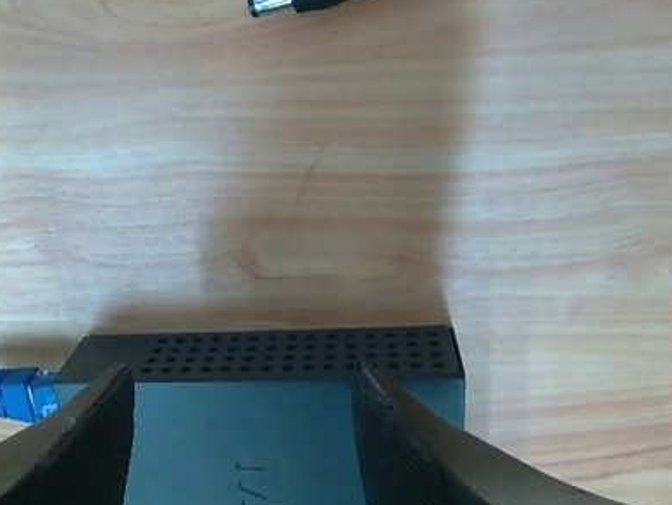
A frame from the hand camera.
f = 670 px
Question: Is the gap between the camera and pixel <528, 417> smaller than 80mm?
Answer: no

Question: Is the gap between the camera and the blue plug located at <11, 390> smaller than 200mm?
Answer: yes

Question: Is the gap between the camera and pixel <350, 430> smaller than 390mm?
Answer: yes

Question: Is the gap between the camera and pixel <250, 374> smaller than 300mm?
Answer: yes

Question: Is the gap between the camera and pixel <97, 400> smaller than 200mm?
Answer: yes

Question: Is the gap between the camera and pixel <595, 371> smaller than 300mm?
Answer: yes

